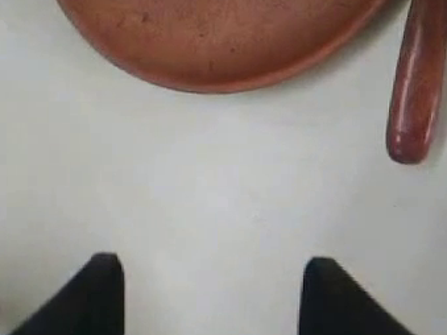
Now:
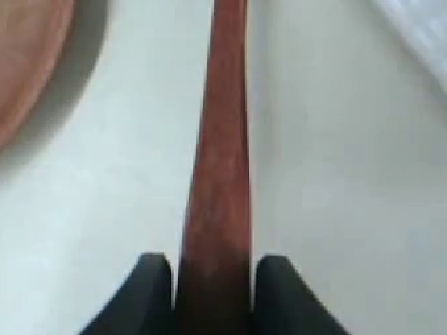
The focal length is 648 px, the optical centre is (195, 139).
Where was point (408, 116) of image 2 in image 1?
out of view
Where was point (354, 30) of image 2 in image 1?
out of view
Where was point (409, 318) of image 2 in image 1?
out of view
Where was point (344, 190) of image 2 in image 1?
out of view
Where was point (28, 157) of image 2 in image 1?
[364, 45]
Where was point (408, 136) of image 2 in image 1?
out of view
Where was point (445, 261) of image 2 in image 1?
out of view
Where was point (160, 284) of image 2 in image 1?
on the gripper
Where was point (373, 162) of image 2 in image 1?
out of view
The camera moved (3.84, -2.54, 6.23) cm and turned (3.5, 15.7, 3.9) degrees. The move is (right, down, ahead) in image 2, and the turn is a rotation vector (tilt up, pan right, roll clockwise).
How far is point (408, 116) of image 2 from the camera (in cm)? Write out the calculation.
Same point in image 1: out of view, so can't triangulate
Depth by eye ≈ 17.2 cm
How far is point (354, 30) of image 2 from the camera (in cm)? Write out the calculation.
Same point in image 1: out of view, so can't triangulate
Depth by eye ≈ 17.4 cm
